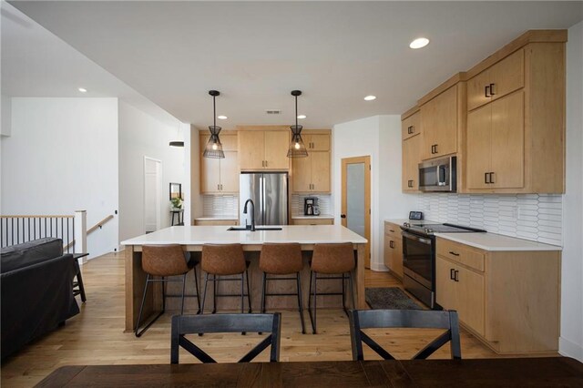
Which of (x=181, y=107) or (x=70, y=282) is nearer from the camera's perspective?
(x=70, y=282)

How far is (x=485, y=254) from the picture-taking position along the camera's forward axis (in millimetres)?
2150

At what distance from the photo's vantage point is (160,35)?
2.03 meters

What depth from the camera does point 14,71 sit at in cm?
414

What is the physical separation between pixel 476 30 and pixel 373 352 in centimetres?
275

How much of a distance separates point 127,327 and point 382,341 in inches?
96.1

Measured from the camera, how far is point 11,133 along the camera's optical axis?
5.29 meters

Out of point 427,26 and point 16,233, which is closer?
point 427,26

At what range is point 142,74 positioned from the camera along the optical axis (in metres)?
2.73

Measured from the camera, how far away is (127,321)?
8.34 ft

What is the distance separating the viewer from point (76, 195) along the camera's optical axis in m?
5.41

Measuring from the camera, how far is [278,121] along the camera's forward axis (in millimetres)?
4641

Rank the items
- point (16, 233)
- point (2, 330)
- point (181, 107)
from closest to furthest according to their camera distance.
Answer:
point (2, 330) < point (181, 107) < point (16, 233)

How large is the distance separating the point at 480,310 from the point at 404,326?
1.57 m

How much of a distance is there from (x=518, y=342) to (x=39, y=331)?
4.06 meters

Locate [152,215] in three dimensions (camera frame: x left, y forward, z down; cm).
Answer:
(428, 801, 66)

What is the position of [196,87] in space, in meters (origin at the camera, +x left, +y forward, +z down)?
(1.14, 3.11, -1.27)

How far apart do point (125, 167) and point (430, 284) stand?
242 inches

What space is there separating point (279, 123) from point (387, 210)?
2454 mm

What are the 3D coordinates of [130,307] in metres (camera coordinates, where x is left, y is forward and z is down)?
(1.57, 2.54, 1.11)

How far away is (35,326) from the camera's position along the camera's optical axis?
7.39 ft

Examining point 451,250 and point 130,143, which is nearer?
point 451,250

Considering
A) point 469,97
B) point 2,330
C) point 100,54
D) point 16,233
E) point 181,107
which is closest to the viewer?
point 2,330
